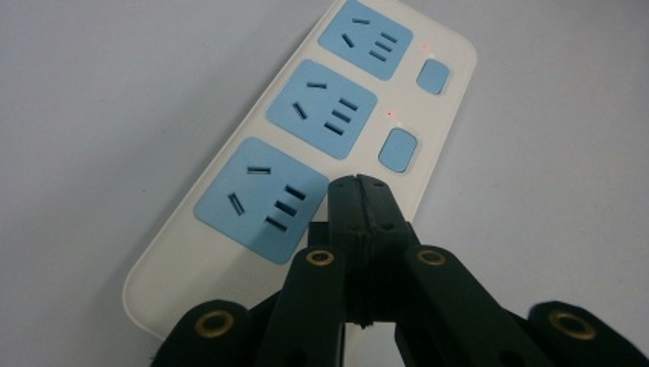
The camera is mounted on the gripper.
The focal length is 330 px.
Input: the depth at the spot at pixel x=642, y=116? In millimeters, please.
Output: It's about 197 mm away.
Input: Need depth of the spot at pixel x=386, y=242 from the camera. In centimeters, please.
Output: It's 8 cm away.
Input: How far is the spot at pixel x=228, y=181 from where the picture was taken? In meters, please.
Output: Close to 0.11 m.
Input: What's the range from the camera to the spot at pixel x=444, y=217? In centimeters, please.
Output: Depth: 15 cm.
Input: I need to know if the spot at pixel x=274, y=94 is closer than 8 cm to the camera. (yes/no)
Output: No.
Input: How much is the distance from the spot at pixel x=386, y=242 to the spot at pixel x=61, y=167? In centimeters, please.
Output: Best guess: 13 cm.
